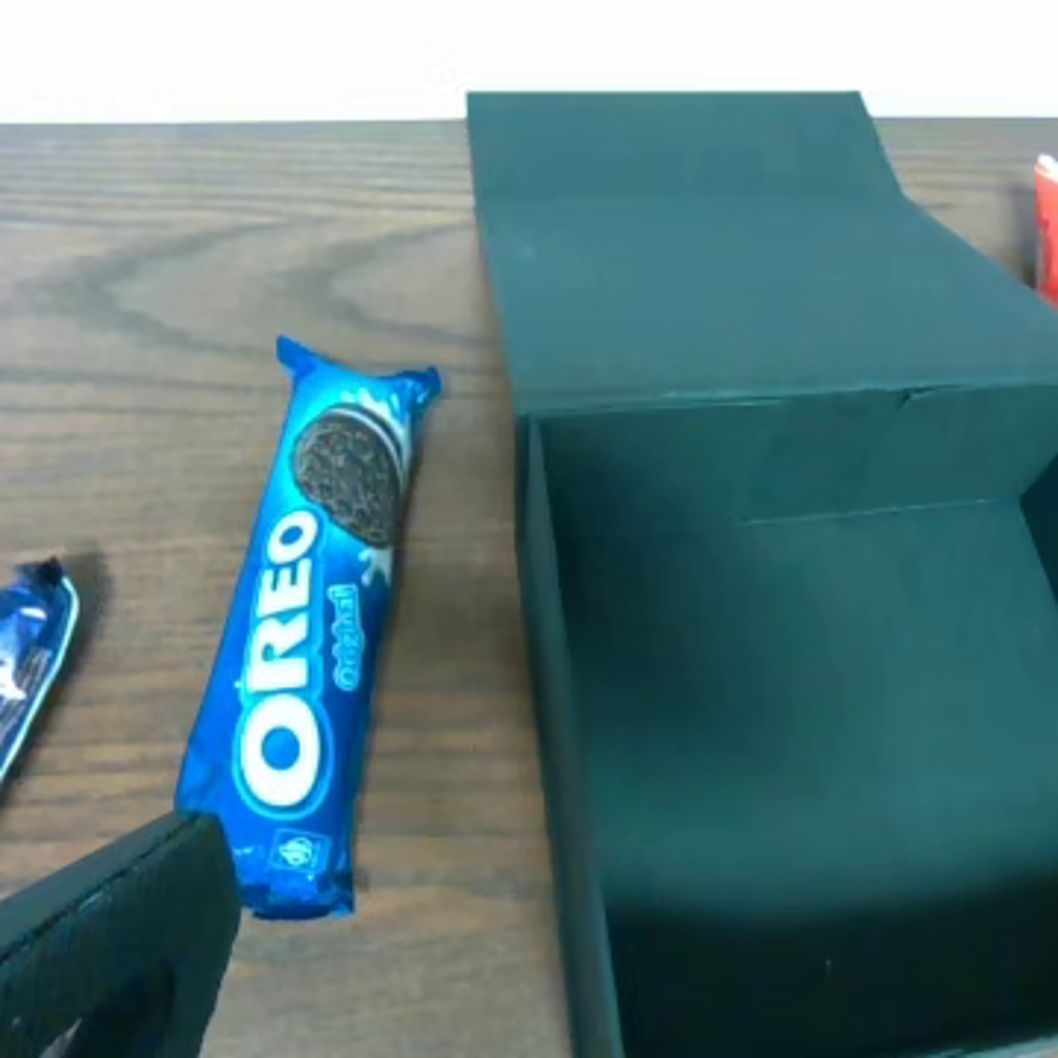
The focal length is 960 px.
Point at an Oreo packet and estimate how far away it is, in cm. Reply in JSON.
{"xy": [277, 739], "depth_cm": 26.1}
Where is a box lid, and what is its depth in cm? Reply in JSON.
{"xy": [721, 263], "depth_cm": 36.6}
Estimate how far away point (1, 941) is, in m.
0.066
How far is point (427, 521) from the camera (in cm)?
34.0
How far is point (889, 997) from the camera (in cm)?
28.1
